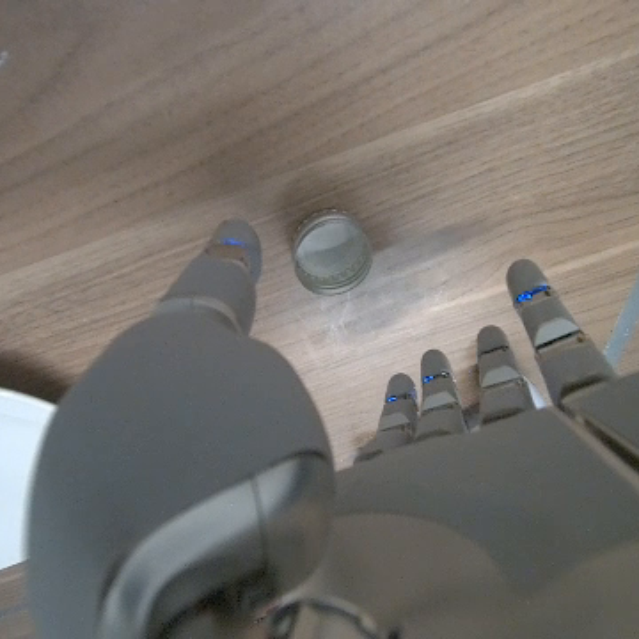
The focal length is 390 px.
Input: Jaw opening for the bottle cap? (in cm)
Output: Roughly 4.1 centimeters
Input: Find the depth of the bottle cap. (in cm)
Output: Roughly 20.3 centimeters
